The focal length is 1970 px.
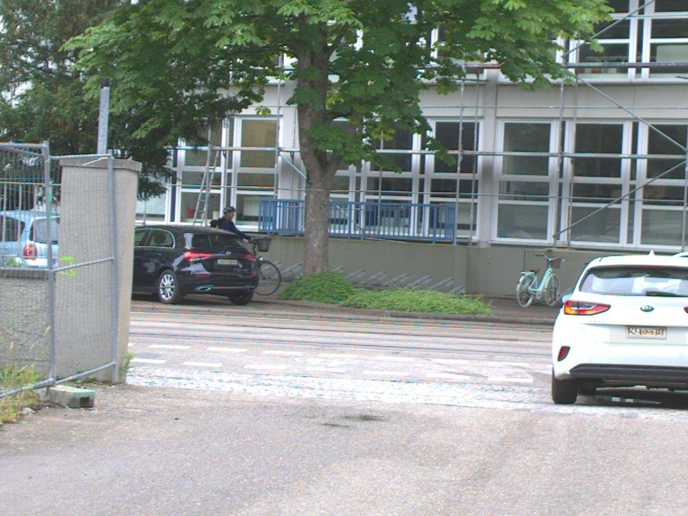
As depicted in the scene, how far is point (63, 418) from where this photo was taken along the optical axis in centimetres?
1419

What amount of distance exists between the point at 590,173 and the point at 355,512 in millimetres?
35244

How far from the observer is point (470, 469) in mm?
12494

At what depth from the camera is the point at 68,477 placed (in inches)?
447

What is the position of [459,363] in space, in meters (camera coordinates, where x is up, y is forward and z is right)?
(-1.26, 23.71, 1.39)

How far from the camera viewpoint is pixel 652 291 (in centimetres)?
1810

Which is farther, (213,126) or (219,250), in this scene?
(213,126)

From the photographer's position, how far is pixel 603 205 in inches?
1774

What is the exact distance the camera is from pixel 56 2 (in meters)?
41.6

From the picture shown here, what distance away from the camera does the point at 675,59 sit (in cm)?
4321

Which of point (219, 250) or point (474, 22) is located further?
point (474, 22)

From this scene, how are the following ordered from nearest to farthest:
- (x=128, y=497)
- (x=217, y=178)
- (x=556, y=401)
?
1. (x=128, y=497)
2. (x=556, y=401)
3. (x=217, y=178)

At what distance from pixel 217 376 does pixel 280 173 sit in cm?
3574

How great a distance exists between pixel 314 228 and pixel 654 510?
120ft

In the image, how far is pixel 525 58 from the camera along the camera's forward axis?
3773cm

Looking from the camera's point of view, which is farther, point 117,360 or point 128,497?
point 117,360

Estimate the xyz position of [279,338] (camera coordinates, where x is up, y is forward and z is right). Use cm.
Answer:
(-105, 2588, -86)

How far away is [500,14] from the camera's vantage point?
122 ft

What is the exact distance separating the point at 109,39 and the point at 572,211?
13.2 m

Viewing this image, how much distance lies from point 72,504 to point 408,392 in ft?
29.1

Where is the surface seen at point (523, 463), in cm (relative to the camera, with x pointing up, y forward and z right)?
(-132, 1273, 115)

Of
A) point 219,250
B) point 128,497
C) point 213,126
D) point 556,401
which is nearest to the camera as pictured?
point 128,497

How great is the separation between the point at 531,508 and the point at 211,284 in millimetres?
25127
